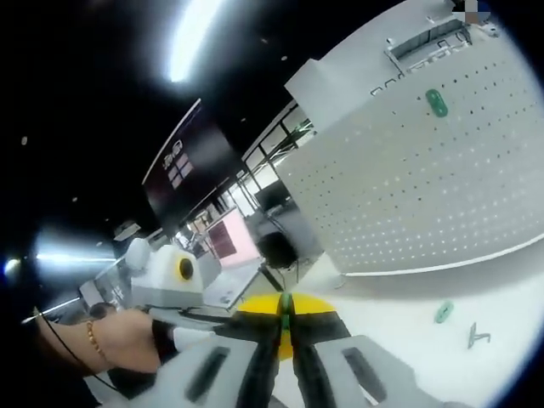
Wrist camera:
Prompt: I need to know: is the point at x=328, y=229 nearer the camera than the point at x=428, y=167 is? Write 1 for yes and 0 for no.
Response: 0

Prompt: Give me the range from the camera to the point at x=274, y=240.
Response: about 270.2 cm

Prompt: What is the depth value of the point at x=406, y=100?
Response: about 19.2 cm

Prompt: How far is the point at x=185, y=149 to the point at x=328, y=229?
Response: about 60.2 cm

Prompt: Which object lies further away from the lens, the point at x=285, y=113 or the point at x=185, y=149?
Response: the point at x=285, y=113

Prompt: Looking at this photo, what's the depth of the point at x=206, y=280?
Response: about 349.8 cm

Prompt: Length of the straight line joining the point at x=285, y=113 and the point at x=274, y=240?
Response: about 290.1 cm

